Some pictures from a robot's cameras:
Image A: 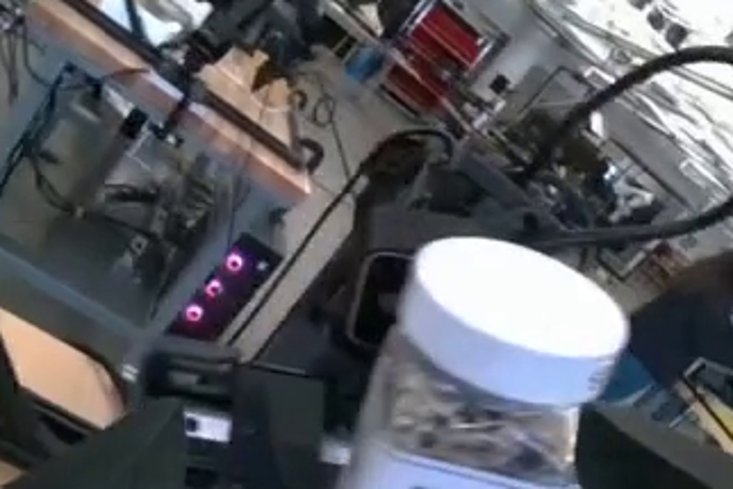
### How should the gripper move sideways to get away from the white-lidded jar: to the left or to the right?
Left.

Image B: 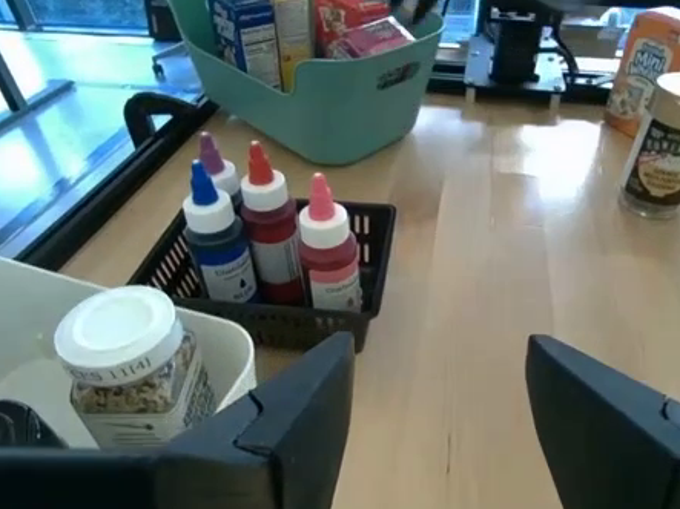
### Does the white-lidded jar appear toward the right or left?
Left.

